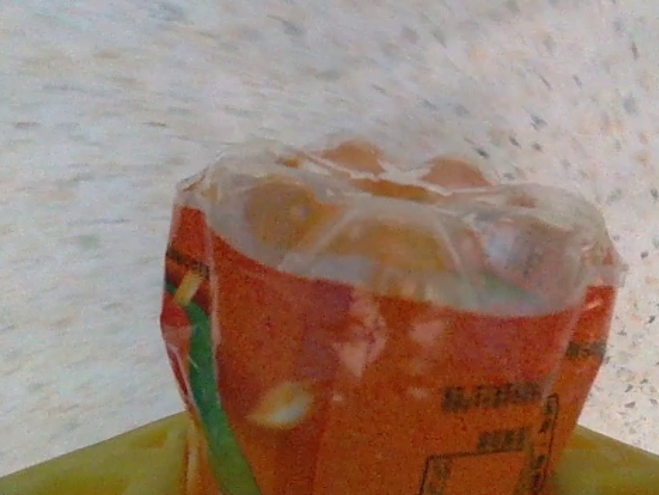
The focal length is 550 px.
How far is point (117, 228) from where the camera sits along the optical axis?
179 mm

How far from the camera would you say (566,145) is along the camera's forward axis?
14.6cm

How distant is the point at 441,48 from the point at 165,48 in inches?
3.19

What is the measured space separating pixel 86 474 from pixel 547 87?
13.6cm

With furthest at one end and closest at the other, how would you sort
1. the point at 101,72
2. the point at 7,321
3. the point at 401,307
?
the point at 7,321 → the point at 101,72 → the point at 401,307

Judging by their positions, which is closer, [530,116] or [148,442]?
[148,442]

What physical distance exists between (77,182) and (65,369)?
0.067m

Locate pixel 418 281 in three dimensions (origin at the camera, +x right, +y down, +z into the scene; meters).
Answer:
(0.009, 0.003, 0.052)

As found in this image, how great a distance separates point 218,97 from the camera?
0.535 feet

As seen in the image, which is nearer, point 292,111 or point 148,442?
point 148,442

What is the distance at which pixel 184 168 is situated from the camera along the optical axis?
17.0cm

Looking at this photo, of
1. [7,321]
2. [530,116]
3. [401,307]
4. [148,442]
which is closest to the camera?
[401,307]

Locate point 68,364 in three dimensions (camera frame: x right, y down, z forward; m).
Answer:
(-0.091, 0.041, 0.194)

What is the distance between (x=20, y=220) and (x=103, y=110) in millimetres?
49

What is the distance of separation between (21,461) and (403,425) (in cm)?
20.6

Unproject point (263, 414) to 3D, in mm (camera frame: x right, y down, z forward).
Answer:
(-7, 17, 56)

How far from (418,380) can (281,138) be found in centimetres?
12.0

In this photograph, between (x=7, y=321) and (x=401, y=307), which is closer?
(x=401, y=307)

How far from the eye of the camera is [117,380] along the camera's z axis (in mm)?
191

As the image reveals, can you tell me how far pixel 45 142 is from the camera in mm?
177

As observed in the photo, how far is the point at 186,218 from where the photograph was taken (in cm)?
6.1

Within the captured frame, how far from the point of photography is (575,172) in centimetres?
14.7

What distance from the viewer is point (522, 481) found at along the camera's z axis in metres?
0.063
